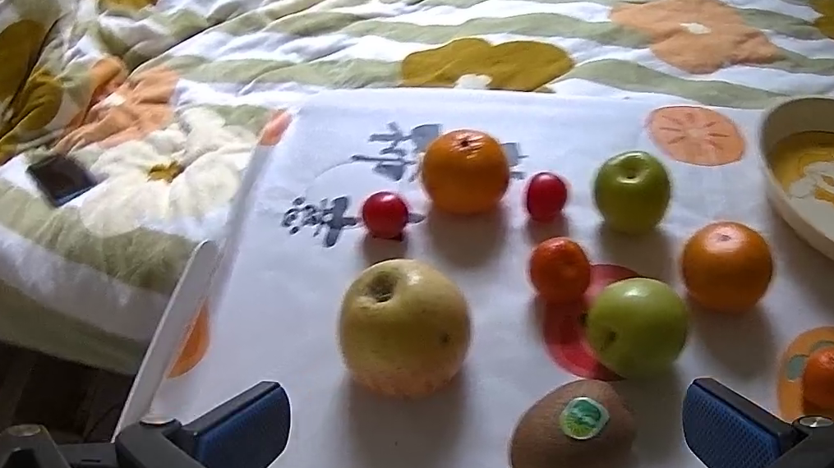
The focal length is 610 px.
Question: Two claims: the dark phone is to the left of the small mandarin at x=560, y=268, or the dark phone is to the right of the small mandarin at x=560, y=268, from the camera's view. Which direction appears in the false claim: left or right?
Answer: right

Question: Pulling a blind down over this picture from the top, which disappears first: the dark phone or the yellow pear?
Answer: the dark phone

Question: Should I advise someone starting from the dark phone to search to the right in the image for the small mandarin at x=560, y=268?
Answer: yes

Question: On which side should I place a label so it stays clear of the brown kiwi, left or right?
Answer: left

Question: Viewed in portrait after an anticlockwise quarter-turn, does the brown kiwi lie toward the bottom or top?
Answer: top

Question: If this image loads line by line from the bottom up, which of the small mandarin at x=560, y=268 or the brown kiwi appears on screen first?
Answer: the brown kiwi

